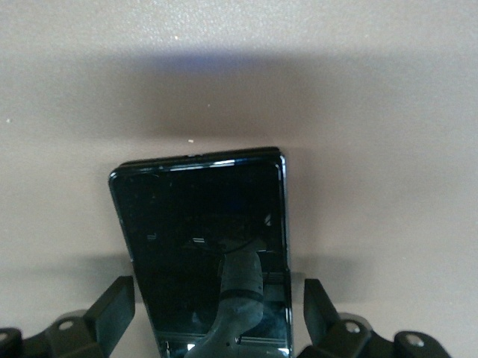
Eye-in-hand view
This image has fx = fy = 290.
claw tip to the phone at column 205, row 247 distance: 4.9 cm.
